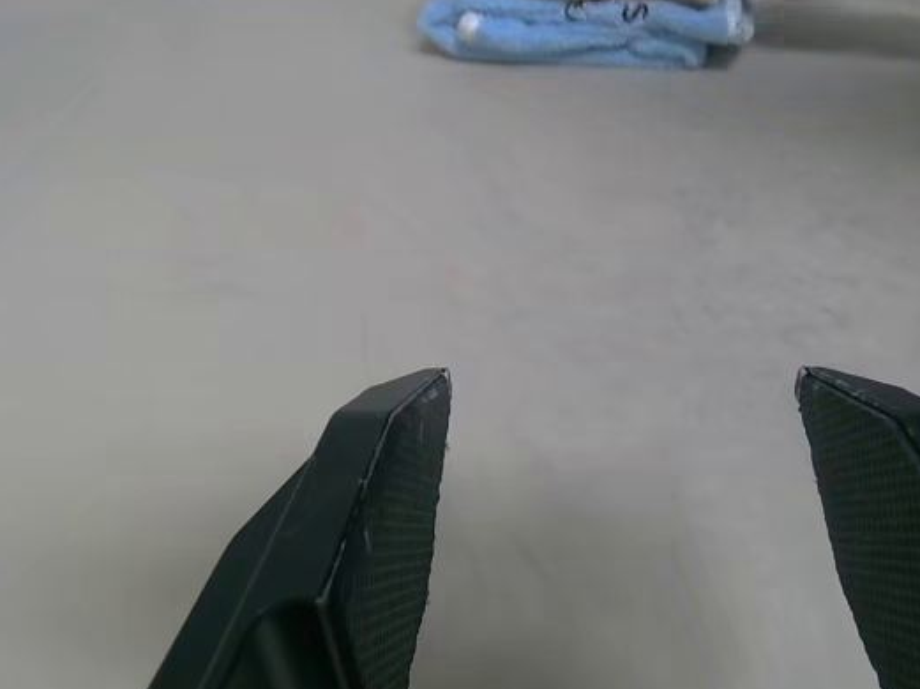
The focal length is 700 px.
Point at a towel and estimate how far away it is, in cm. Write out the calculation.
Pixel: (470, 23)
Endpoints: (430, 39), (751, 16)
Span in pixels = sqrt((751 - 430)**2 + (39 - 16)**2) = 322 px
True span ~ 17.0 cm
Distance from the camera = focal length * true span / span in pixels = 700 * 17.0 / 322 = 37.0 cm
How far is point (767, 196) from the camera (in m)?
0.26
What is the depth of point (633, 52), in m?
0.36
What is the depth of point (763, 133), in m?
0.30
